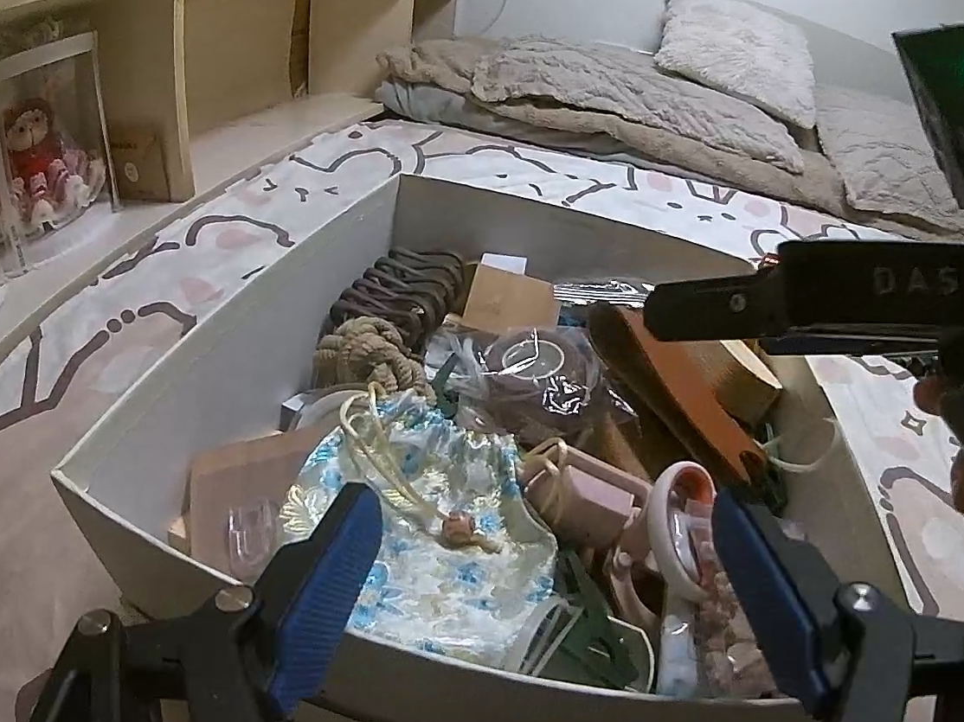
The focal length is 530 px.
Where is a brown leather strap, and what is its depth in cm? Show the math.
Position in the image: (660, 372)
Edge pixels: (598, 304), (757, 474)
Apparent size = √((757 − 598)² + (474 − 304)²) = 233 px
Real size ≈ 10.7 cm
Distance = focal length × real size / apparent size = 530 × 10.7 / 233 = 24.3 cm
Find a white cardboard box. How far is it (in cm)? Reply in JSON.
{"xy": [218, 387], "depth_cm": 18.7}
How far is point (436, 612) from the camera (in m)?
0.141
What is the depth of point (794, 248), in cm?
10.6
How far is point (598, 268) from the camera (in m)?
0.370
